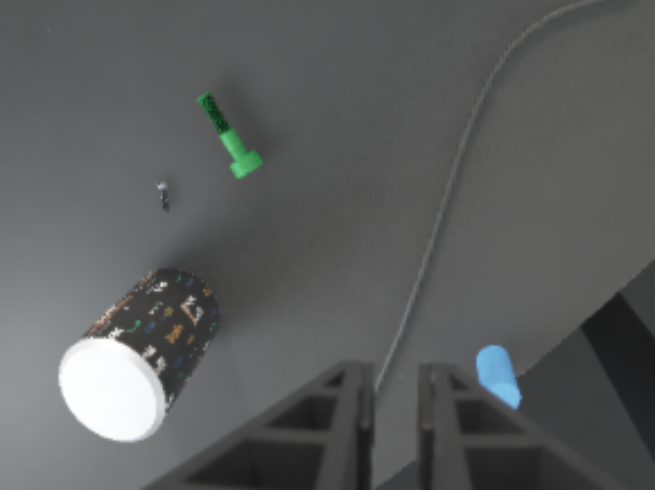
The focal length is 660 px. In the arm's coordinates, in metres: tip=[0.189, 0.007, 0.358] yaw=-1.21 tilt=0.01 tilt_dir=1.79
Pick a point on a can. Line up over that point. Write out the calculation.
Can: at (141, 355)
Spot straight below the gripper: (407, 145)
Offset right in the picture ≈ -0.137 m
Offset up in the picture ≈ -0.095 m
Picture right, in the arm's axes = (cos(yaw), sin(yaw)) = (cos(-1.21), sin(-1.21)) = (0.353, -0.936)
Picture up, in the arm's axes = (-sin(yaw), cos(yaw)) = (0.936, 0.353)
Move = offset right × picture right + offset up × picture up = -0.137 × (0.353, -0.936) + (-0.095) × (0.936, 0.353) = (-0.137, 0.095) m
Target = tip + move = (0.189, 0.007) + (-0.137, 0.095) = (0.052, 0.102) m
Length of the move = √((-0.137)² + 0.095²) = 0.167 m
Lined up before the move (within 0.02 m)? 0.167 ≥ 0.02, so no
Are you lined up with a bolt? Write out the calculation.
Bolt: at (231, 138)
Spot straight below the gripper: (407, 145)
Offset right in the picture ≈ -0.110 m
Offset up in the picture ≈ 0.004 m
Picture right, in the arm's axes = (cos(yaw), sin(yaw)) = (cos(-1.21), sin(-1.21)) = (0.353, -0.936)
Picture up, in the arm's axes = (-sin(yaw), cos(yaw)) = (0.936, 0.353)
Move = offset right × picture right + offset up × picture up = -0.110 × (0.353, -0.936) + 0.004 × (0.936, 0.353) = (-0.035, 0.104) m
Target = tip + move = (0.189, 0.007) + (-0.035, 0.104) = (0.154, 0.111) m
Length of the move = √((-0.035)² + 0.104²) = 0.110 m
Lined up (within 0.02 m)? 0.110 ≥ 0.02, so no
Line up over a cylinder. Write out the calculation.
Cylinder: at (498, 373)
Spot straight below the gripper: (407, 145)
Offset right in the picture ≈ 0.060 m
Offset up in the picture ≈ -0.137 m
Picture right, in the arm's axes = (cos(yaw), sin(yaw)) = (cos(-1.21), sin(-1.21)) = (0.353, -0.936)
Picture up, in the arm's axes = (-sin(yaw), cos(yaw)) = (0.936, 0.353)
Move = offset right × picture right + offset up × picture up = 0.060 × (0.353, -0.936) + (-0.137) × (0.936, 0.353) = (-0.107, -0.105) m
Target = tip + move = (0.189, 0.007) + (-0.107, -0.105) = (0.082, -0.098) m
Length of the move = √((-0.107)² + (-0.105)²) = 0.150 m
Lined up before the move (within 0.02 m)? 0.150 ≥ 0.02, so no
